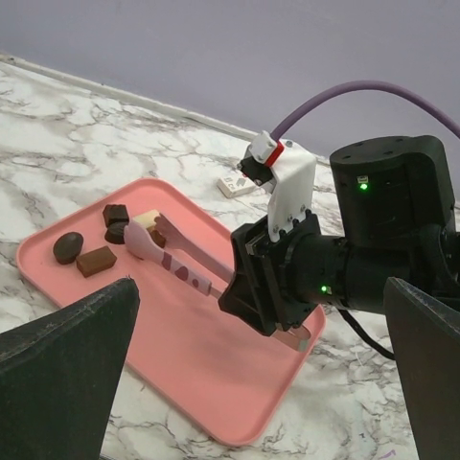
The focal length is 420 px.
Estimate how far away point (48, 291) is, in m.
0.399
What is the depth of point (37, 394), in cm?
8.6
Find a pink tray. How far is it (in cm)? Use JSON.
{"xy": [220, 369], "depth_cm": 43.1}
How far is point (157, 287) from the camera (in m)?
0.461
